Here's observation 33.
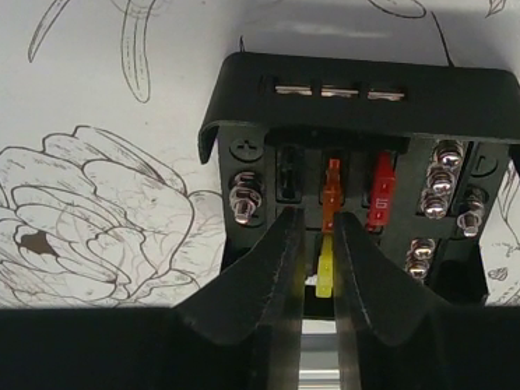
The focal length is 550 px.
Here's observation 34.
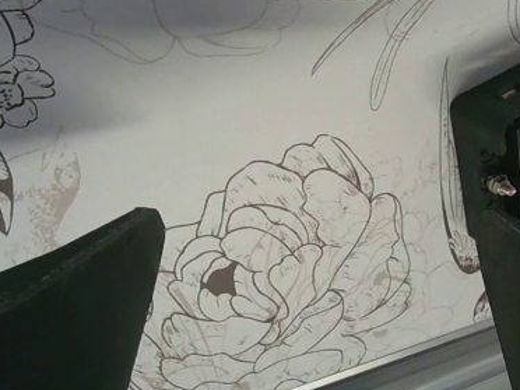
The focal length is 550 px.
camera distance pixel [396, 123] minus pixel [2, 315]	0.141 m
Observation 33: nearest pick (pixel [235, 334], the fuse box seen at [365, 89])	Pixel [235, 334]
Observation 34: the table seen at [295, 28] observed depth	0.190 m
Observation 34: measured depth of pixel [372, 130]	0.222 m
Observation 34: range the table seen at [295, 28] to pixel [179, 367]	0.145 m
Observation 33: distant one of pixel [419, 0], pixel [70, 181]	Pixel [70, 181]
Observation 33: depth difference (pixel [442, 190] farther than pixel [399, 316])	0.072 m
